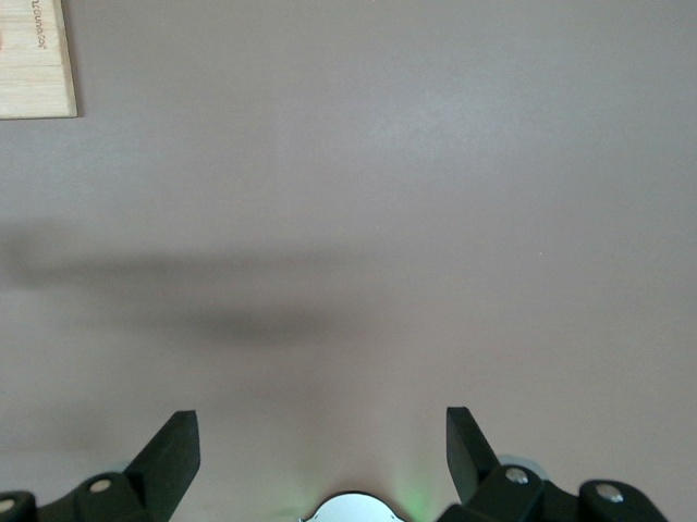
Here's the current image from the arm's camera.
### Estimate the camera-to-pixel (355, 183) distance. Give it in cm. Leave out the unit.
59.2

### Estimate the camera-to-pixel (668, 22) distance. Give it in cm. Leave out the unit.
53.0

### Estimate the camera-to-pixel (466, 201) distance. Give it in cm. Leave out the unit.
58.9

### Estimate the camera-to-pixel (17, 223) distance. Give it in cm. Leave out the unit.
63.0

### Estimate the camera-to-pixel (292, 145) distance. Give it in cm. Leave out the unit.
58.6

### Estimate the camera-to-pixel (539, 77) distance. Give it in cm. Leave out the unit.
55.1

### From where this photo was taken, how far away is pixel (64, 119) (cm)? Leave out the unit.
59.5

